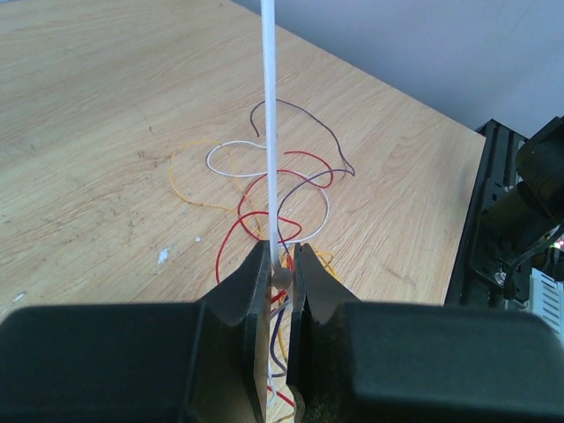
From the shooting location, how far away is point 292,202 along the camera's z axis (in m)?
0.390

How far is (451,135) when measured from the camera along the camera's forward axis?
1.921 ft

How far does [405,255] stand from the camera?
0.385m

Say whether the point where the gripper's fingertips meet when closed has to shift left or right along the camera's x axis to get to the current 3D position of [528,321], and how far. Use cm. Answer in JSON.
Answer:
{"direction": "right", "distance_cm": 3.0}

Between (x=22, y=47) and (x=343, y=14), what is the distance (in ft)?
1.783

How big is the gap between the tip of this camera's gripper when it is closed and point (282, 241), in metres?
0.203

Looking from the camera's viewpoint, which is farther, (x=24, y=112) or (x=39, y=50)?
(x=39, y=50)

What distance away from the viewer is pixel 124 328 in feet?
0.108

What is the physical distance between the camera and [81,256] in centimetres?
28.6

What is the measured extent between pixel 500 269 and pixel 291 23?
62.8 cm

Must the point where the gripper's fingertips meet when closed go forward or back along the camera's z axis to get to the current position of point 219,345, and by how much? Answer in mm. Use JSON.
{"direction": "back", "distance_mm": 103}

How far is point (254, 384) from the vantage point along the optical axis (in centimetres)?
6.6

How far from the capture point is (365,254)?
14.59 inches

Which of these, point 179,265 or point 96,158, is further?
point 96,158

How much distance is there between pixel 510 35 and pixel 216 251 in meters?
0.609

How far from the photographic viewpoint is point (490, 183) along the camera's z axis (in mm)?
498

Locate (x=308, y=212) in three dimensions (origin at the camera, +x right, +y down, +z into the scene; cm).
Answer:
(3.0, 0.0, 38.6)

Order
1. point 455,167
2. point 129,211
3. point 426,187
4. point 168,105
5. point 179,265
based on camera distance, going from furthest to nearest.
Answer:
point 455,167 → point 426,187 → point 168,105 → point 129,211 → point 179,265

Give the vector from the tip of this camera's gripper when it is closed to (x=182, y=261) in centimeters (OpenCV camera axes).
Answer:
(-8.3, 2.6, 15.9)

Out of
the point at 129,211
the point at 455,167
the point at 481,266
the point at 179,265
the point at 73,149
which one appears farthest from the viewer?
the point at 455,167

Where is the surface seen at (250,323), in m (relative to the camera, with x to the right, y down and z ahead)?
(-0.006, 0.020, 0.063)

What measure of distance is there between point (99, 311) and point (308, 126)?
1.572ft

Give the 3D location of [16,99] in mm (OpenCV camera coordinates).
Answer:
(-294, -125, 377)

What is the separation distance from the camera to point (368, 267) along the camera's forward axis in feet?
1.182

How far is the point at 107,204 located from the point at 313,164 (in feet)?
0.795

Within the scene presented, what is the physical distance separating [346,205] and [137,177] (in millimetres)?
233

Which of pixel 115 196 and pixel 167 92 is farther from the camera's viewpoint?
pixel 167 92
